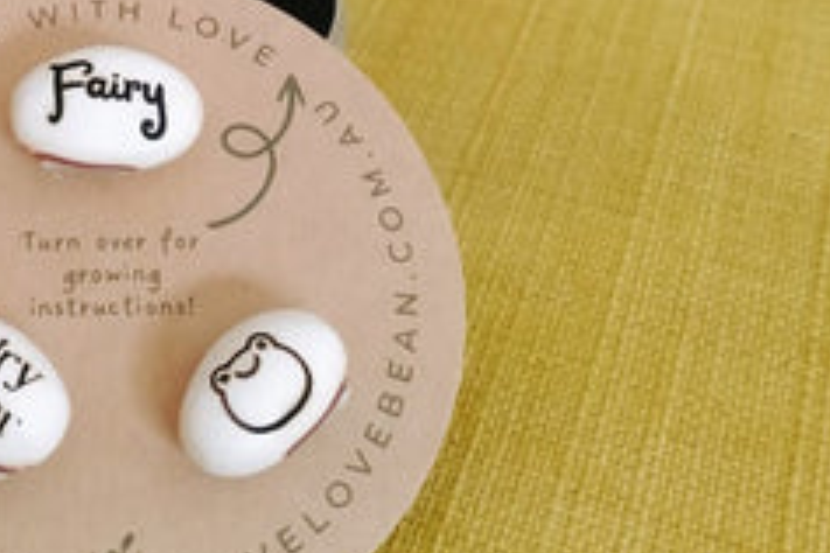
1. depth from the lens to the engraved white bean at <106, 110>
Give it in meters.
About 0.326 meters from the camera.
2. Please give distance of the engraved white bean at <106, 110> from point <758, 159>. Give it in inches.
I get 5.5 inches.
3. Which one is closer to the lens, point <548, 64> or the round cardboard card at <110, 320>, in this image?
The round cardboard card at <110, 320> is closer to the camera.
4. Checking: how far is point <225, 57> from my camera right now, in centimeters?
34.2 centimeters from the camera.
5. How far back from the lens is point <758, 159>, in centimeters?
Its depth is about 41.4 centimeters.
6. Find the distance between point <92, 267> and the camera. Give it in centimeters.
Depth: 33.3 centimeters.
